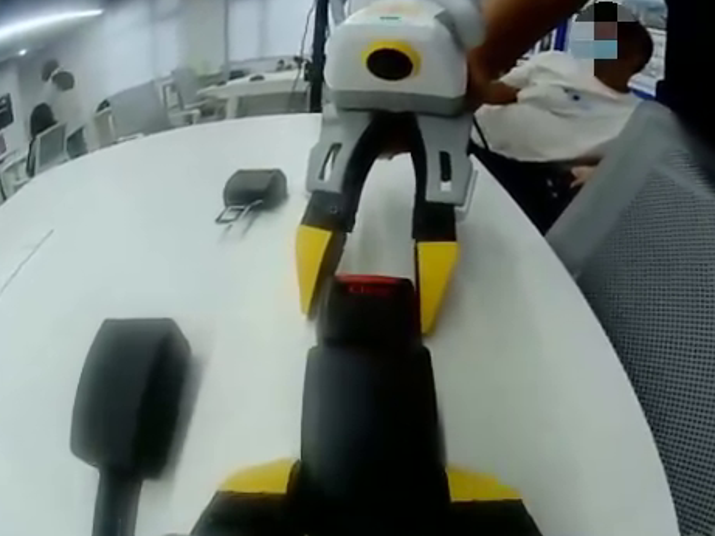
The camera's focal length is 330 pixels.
**Question:** From this vantage point, how far off is pixel (x=473, y=457)?
**Answer:** about 0.117 meters

**Question:** Along the viewing direction, how far away is pixel (x=304, y=155)?
**Answer:** about 0.412 meters

**Question:** For this image, determine the depth of pixel (x=326, y=324).
**Answer:** about 0.146 meters

**Question:** Can you tell how far pixel (x=543, y=271) is from the camera?
**Answer:** about 0.229 meters

**Question:** Check which of pixel (x=121, y=428) and pixel (x=459, y=242) is farther from the camera.
**Answer:** pixel (x=459, y=242)

**Question:** Let me know the depth of pixel (x=135, y=481).
**Answer:** about 0.096 meters

**Question:** Find the real distance, not the image one, between pixel (x=473, y=457) and pixel (x=326, y=324).
**Answer:** about 0.089 meters

